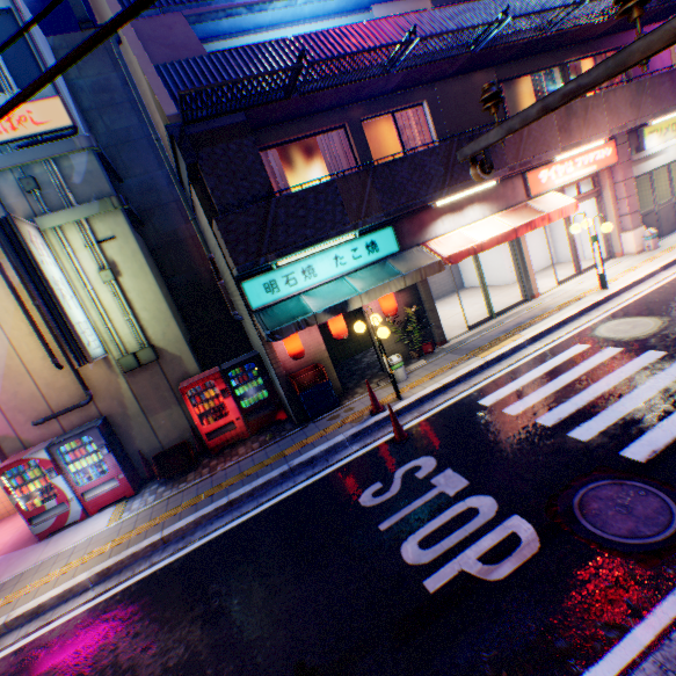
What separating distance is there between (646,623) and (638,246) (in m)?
14.1

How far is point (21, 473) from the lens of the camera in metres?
9.04

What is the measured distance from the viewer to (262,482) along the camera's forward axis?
782cm

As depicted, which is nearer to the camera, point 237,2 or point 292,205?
point 292,205

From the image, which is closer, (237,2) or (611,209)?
(237,2)

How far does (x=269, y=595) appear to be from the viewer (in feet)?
17.0

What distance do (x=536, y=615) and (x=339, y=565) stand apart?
8.39ft

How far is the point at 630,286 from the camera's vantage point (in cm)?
1095

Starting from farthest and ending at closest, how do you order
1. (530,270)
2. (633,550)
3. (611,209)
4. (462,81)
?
(611,209)
(530,270)
(462,81)
(633,550)

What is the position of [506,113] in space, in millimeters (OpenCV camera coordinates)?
(5378, -7166, 11934)

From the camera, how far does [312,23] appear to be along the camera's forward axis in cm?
1115

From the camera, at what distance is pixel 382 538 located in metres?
5.39

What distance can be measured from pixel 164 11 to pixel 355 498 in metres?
11.8

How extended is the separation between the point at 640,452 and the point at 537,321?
6.13 metres

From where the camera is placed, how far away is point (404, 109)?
10.6 metres

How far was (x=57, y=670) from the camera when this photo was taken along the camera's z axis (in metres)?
5.31

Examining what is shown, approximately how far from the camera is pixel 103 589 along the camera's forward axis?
6.68 metres

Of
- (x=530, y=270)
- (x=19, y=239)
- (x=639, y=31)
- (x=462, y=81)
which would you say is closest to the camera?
(x=639, y=31)

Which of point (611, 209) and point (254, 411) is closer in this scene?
point (254, 411)

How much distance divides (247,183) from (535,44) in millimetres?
9540

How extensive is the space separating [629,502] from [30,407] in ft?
40.9

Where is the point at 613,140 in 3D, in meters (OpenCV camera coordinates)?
(9.36, -6.66, 12.58)

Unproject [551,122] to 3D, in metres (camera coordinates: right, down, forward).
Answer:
(5.99, -6.03, 10.45)
